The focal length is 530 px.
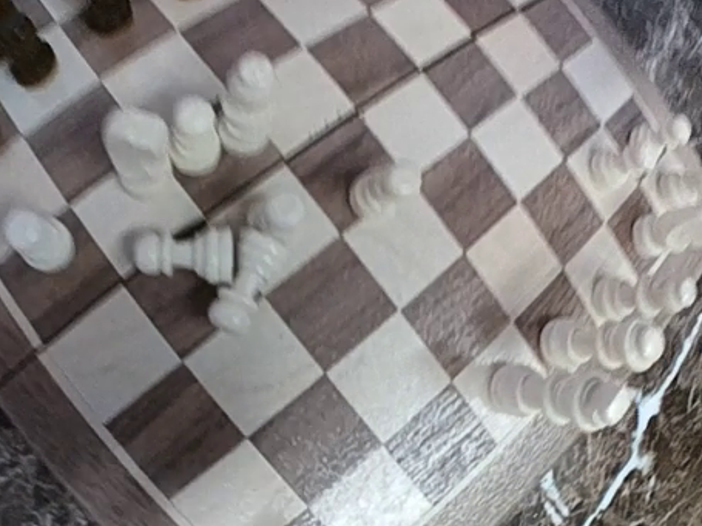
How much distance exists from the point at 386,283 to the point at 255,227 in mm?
45

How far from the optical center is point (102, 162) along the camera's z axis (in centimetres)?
14.7

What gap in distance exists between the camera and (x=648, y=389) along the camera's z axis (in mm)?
224

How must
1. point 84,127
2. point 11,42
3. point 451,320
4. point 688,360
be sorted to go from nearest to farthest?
point 11,42 < point 84,127 < point 451,320 < point 688,360

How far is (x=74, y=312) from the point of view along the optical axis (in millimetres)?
139

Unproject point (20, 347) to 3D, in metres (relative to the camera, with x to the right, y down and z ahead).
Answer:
(-0.096, 0.024, 0.133)

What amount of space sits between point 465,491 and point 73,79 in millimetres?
188

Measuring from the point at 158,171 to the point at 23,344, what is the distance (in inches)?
2.57

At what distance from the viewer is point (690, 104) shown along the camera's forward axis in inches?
10.31

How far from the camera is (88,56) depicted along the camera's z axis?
15.0cm

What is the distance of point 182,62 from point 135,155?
54 millimetres

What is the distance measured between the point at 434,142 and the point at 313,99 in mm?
43

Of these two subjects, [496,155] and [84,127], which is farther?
[496,155]

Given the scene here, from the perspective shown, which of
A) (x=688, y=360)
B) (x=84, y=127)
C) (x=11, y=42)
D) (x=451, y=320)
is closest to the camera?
(x=11, y=42)

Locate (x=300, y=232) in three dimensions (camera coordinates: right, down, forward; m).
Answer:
(-0.015, -0.009, 0.161)

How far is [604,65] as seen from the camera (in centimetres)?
20.8

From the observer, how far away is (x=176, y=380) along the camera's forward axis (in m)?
0.145

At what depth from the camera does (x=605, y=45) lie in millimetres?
211

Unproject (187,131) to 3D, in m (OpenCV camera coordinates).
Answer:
(-0.042, -0.034, 0.129)

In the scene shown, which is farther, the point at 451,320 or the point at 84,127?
the point at 451,320

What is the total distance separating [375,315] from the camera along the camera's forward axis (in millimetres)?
164

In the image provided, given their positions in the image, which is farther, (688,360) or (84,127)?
(688,360)

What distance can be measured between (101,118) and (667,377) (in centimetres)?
26.9
